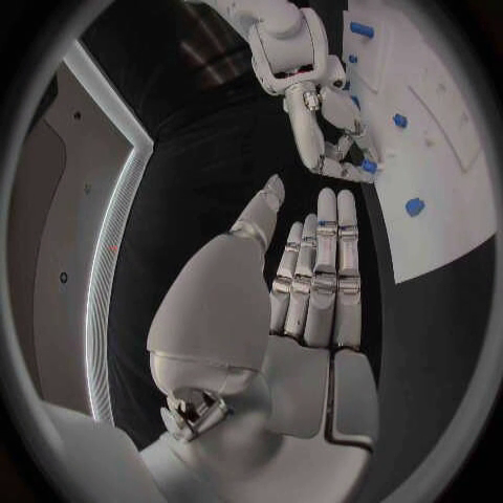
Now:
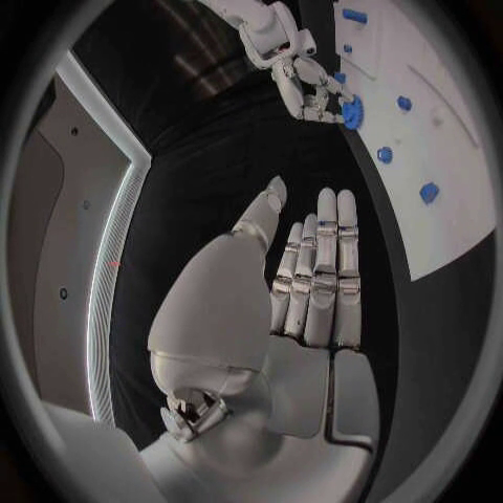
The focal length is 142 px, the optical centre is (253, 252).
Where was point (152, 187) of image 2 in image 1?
[153, 173]
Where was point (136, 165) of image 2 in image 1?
[138, 150]
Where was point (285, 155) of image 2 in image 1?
[287, 151]
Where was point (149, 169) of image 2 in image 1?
[151, 155]
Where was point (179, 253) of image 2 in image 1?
[179, 240]
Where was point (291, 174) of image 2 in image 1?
[290, 173]
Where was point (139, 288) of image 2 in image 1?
[139, 273]
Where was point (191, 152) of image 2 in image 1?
[194, 140]
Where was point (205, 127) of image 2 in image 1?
[209, 116]
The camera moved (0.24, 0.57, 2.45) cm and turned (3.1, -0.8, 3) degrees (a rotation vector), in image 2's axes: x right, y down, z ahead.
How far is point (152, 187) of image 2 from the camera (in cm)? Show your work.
In image 1: (153, 173)
Lens distortion: too large to triangulate
Estimated depth ≈ 117.3 cm
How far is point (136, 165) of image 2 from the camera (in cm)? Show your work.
In image 1: (138, 150)
Lens distortion: too large to triangulate
Estimated depth ≈ 113.7 cm
